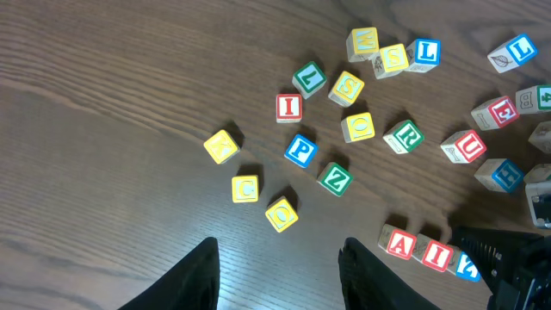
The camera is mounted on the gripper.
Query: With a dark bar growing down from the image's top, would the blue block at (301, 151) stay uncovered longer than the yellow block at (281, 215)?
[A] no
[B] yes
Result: [A]
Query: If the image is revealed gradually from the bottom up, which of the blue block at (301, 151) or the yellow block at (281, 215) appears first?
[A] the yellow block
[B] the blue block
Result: [A]
